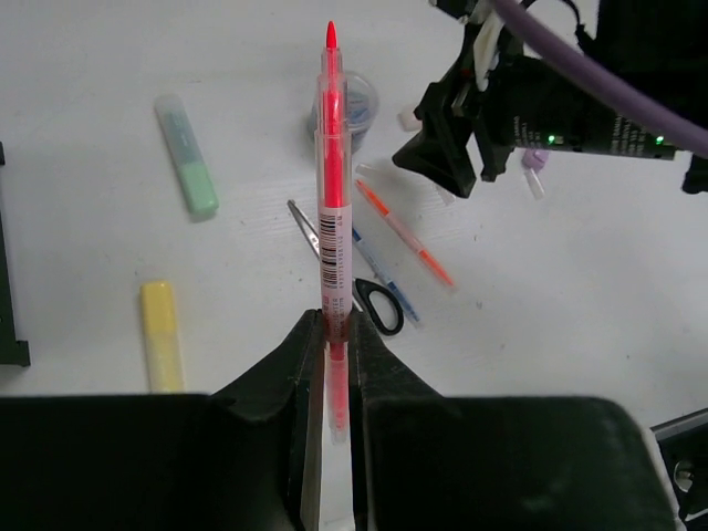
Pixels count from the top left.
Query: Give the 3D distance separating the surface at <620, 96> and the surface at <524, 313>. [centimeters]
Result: ~32.9 centimeters
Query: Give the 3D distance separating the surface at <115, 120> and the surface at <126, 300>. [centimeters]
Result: ~16.4 centimeters
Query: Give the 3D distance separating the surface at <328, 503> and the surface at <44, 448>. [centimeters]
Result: ~36.8 centimeters
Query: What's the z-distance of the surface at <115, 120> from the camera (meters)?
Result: ~0.382 meters
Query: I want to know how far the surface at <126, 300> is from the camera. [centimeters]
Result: ~35.2 centimeters
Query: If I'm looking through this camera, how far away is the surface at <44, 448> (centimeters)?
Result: ~3.2 centimeters
